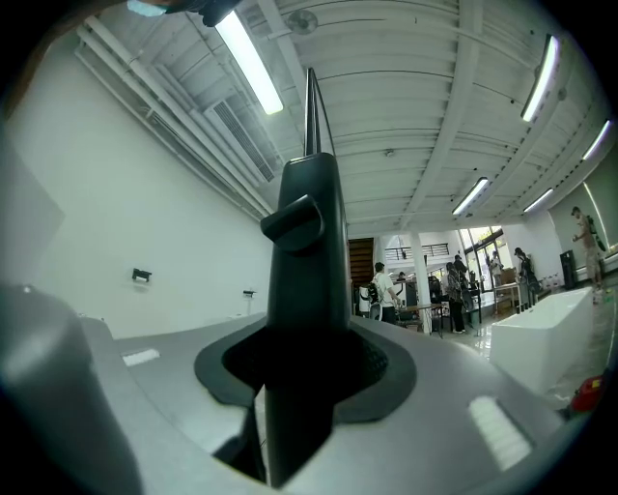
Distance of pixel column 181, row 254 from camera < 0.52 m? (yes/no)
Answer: no
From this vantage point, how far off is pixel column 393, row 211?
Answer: 2.90 m
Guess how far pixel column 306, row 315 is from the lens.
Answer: 0.07 m
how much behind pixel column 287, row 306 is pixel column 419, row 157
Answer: 1.48 m
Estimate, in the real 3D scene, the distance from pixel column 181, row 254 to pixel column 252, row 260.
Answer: 1.27 m
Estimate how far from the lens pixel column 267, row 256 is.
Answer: 2.97 m
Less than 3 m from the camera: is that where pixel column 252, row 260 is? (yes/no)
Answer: yes
